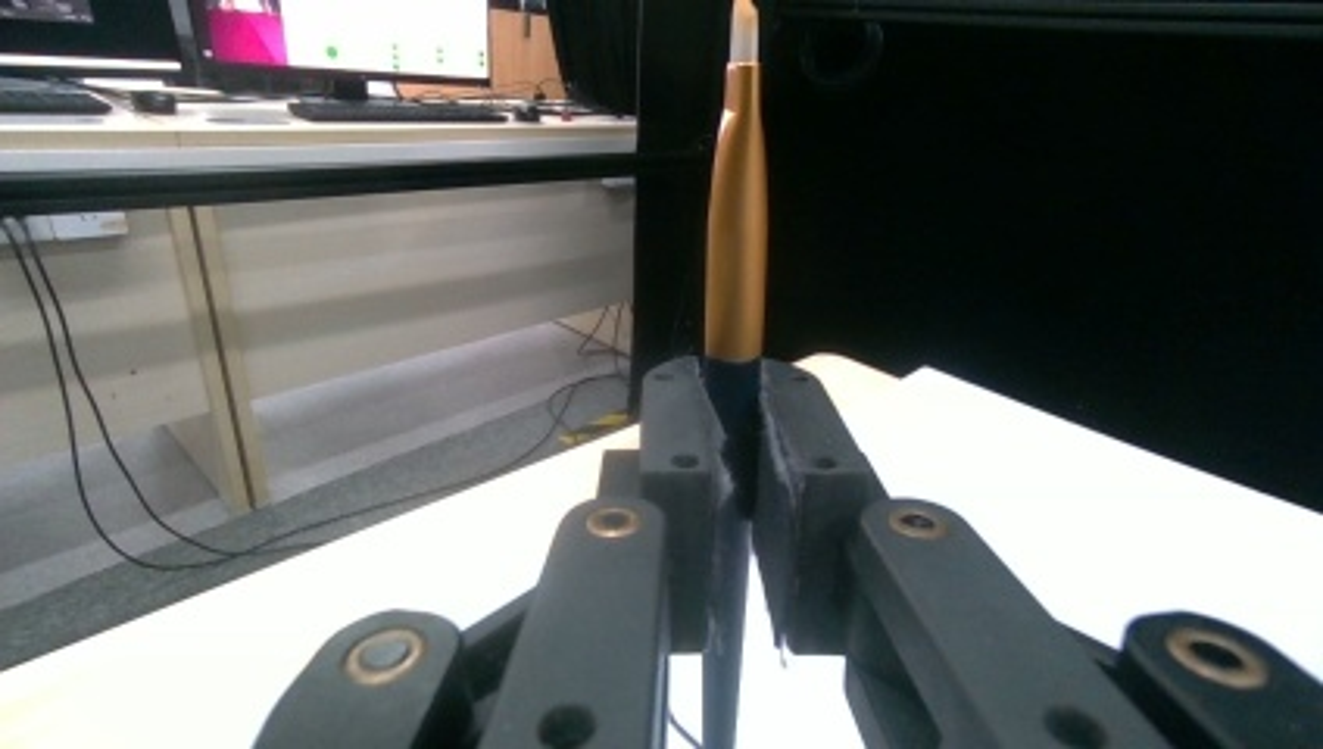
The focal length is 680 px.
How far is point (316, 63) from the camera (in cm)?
145.7
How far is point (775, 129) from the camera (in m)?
1.508
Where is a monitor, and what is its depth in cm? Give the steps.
Location: (332, 42)
Endpoints: (198, 49), (488, 49)
Apparent size = 488 - 198 = 290 px
True size ≈ 62.2 cm
Depth = focal length * true size / apparent size = 680 * 62.2 / 290 = 145.8 cm
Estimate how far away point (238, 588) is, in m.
0.336
